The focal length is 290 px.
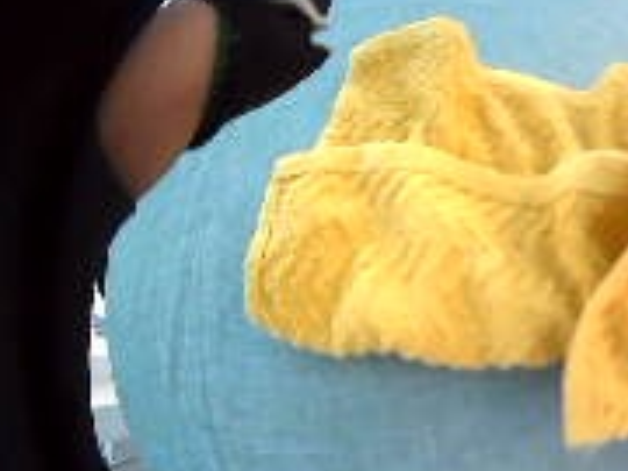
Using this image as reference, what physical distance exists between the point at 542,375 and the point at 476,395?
3.6 centimetres

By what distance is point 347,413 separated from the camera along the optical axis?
129 mm

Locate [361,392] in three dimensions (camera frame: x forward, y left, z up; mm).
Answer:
(129, -17, -75)

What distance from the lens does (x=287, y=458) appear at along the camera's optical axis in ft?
0.45

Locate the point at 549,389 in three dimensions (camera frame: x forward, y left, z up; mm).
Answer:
(88, -103, -75)

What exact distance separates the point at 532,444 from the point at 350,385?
0.319ft

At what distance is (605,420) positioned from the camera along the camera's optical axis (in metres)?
0.04

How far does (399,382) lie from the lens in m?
0.12

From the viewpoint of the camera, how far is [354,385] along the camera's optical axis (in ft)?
0.43

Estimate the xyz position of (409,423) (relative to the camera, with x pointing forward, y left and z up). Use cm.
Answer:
(11.4, -3.6, -8.9)

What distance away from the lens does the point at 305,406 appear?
0.14 m

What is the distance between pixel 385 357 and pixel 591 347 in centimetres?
9.4

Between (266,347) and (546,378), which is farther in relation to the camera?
(266,347)

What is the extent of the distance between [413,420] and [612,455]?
116 mm

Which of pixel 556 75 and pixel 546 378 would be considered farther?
pixel 556 75

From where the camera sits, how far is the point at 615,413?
0.130 feet

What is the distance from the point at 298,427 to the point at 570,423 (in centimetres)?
13.3

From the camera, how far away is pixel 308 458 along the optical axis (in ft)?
0.43

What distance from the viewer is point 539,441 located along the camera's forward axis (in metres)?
0.08

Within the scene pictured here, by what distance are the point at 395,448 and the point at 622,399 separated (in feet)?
0.35
